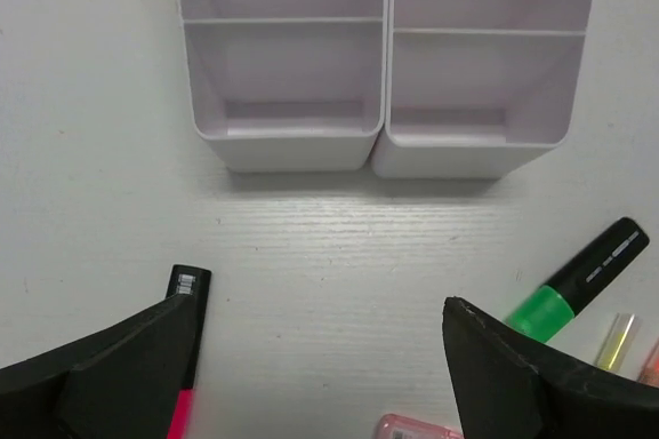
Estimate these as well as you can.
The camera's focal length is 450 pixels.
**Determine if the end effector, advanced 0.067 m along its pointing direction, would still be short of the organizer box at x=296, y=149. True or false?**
true

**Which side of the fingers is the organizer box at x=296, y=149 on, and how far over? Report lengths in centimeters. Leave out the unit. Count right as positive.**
-1.5

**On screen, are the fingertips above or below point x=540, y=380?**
above

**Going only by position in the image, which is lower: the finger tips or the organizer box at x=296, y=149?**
the finger tips

